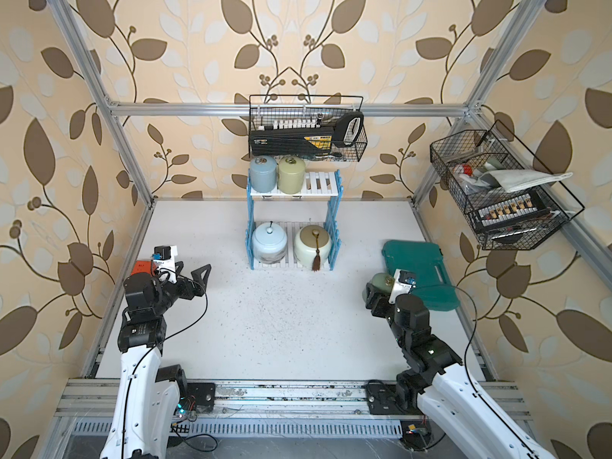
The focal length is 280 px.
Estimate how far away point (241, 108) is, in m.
0.921
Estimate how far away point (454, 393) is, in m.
0.528
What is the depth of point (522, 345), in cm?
76.3
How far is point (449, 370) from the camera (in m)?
0.554
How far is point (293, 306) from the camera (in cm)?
92.8
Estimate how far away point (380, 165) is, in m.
1.122
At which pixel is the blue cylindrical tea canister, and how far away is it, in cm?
(263, 168), 81.2 cm
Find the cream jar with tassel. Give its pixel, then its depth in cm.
(312, 242), 93.7 cm
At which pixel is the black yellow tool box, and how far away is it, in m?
(302, 141), 0.840 m
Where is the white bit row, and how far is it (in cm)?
(297, 123), 84.4 cm
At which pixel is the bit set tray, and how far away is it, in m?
(530, 205), 0.659 m
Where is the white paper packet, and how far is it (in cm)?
(511, 180), 65.1 cm
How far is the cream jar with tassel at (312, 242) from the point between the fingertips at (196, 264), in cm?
38.5
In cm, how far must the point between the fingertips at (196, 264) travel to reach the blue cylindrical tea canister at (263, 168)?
33.3
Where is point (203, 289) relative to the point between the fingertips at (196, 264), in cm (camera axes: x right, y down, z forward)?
3.7, 5.2, -7.7
